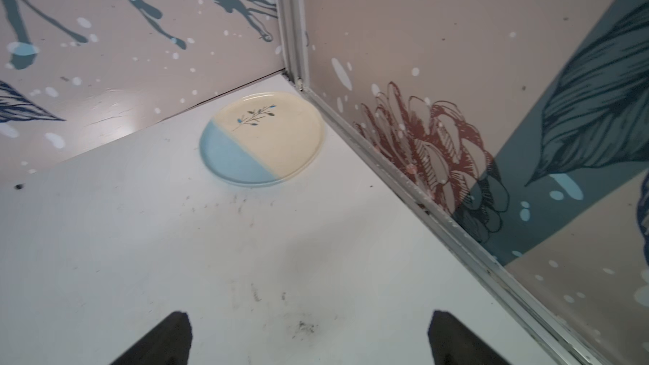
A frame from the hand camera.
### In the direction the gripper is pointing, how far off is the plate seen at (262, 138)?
roughly 330 millimeters

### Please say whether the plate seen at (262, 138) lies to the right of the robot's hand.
no

